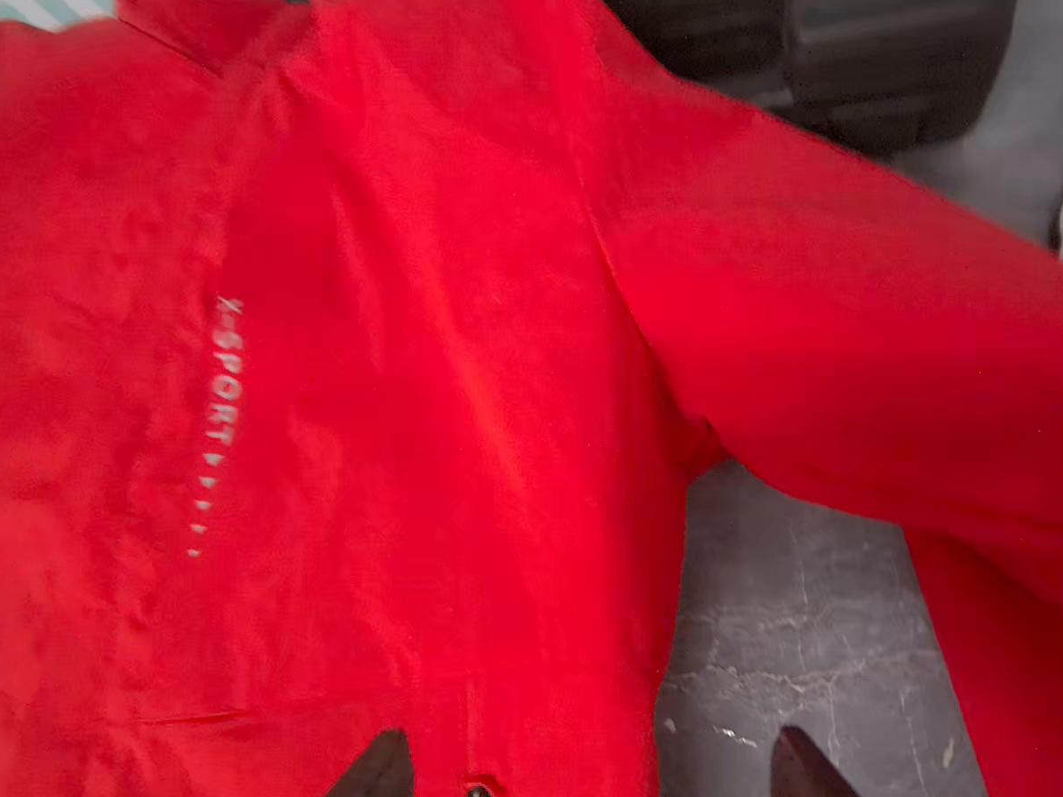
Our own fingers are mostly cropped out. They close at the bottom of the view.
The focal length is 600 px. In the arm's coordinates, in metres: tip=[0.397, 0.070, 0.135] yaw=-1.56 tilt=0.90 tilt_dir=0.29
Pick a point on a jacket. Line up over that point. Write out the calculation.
Jacket: pixel (272, 327)
Where the gripper would land: (715, 737)
Error right in the image: about -0.160 m
Error up in the image: about 0.141 m
Image right, in the arm's axes = (cos(yaw), sin(yaw)) = (cos(-1.56), sin(-1.56)) = (0.011, -1.000)
Image up, in the arm's axes = (-sin(yaw), cos(yaw)) = (1.000, 0.011)
Move = error right * image right + error up * image up = -0.160 * (0.011, -1.000) + 0.141 * (1.000, 0.011) = (0.139, 0.162) m
New position = tip + move = (0.397, 0.070) + (0.139, 0.162) = (0.536, 0.232) m
Length of the move = sqrt(0.139^2 + 0.162^2) = 0.213 m
Lined up before moving (within 0.02 m)? 0.213 >= 0.02, so no
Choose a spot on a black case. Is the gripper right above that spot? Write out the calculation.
Black case: pixel (846, 23)
Where the gripper would land: (715, 737)
Error right in the image: about 0.069 m
Error up in the image: about 0.213 m
Image right, in the arm's axes = (cos(yaw), sin(yaw)) = (cos(-1.56), sin(-1.56)) = (0.011, -1.000)
Image up, in the arm's axes = (-sin(yaw), cos(yaw)) = (1.000, 0.011)
Move = error right * image right + error up * image up = 0.069 * (0.011, -1.000) + 0.213 * (1.000, 0.011) = (0.214, -0.067) m
New position = tip + move = (0.397, 0.070) + (0.214, -0.067) = (0.611, 0.003) m
Length of the move = sqrt(0.214^2 + (-0.067)^2) = 0.224 m
Lined up (within 0.02 m)? 0.224 >= 0.02, so no
